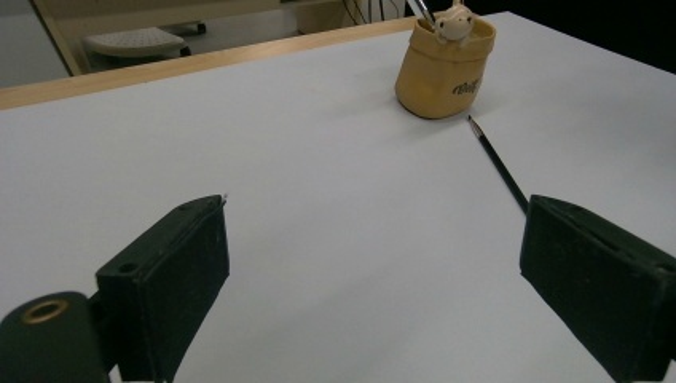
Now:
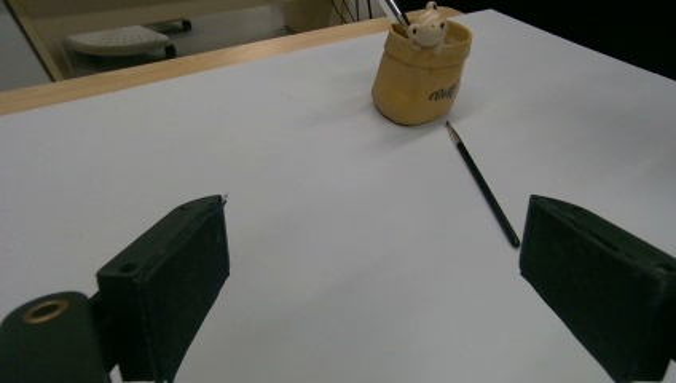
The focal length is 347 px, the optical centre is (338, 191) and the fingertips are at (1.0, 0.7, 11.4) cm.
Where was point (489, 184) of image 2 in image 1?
[513, 176]
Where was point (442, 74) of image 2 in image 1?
[466, 68]
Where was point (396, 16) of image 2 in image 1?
[422, 12]
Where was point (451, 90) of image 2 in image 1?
[474, 84]
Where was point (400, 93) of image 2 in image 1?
[425, 86]
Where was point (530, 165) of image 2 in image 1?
[552, 158]
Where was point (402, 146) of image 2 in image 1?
[424, 139]
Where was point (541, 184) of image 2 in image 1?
[564, 177]
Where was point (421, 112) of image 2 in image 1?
[445, 105]
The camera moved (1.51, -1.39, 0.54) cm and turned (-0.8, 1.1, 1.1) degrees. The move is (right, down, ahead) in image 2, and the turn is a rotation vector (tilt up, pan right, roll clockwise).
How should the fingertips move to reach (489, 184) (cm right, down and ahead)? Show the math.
In image 1: (513, 176)
Lens distortion: small
Corrected for the turn = (513, 176) rotated by (0.8, -1.1, -1.1) degrees = (504, 168)
Disparity in y = 168 - 184 = -16 px
Pixels from centre = 168 - 191 = -23 px
Depth = (focal length × move down - pixels from centre × move ahead) / disparity = (347 × (-1.39) - (-23) × 0.54) / (-16) = (-482.33 - (-12.42)) / (-16) = -469.91 / (-16) = 29.4 cm
Right of the camera = (x - centre x) × depth / focal length = (489 - 338) × 29.4 / 347 = 12.8 cm
Down from the camera = (y - centre y) × depth / focal length = (184 - 191) × 29.4 / 347 = -0.6 cm
From the fingertips = (right, down, depth) - fingertips = (12.8, -0.6, 29.4) - (1.0, 0.7, 11.4) = (11.8, -1.3, 18.0) cm
Is that point where the fingertips would close? no
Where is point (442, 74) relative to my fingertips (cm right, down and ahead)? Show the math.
In image 1: (466, 68)
Lens distortion: small
Corrected for the turn = (466, 68) rotated by (0.8, -1.1, -1.1) degrees = (457, 61)
Disparity in x = 457 - 442 = 15 px
Pixels from centre = 457 - 338 = 119 px
Depth = (focal length × move right - pixels from centre × move ahead) / disparity = (347 × 1.51 - 119 × 0.54) / 15 = (523.97 - 64.26) / 15 = 459.71 / 15 = 30.6 cm
Right of the camera = (x - centre x) × depth / focal length = (442 - 338) × 30.6 / 347 = 9.2 cm
Down from the camera = (y - centre y) × depth / focal length = (74 - 191) × 30.6 / 347 = -10.3 cm
From the fingertips = (right, down, depth) - fingertips = (9.2, -10.3, 30.6) - (1.0, 0.7, 11.4) = (8.2, -11.0, 19.2) cm
Is that point where the fingertips would close? no
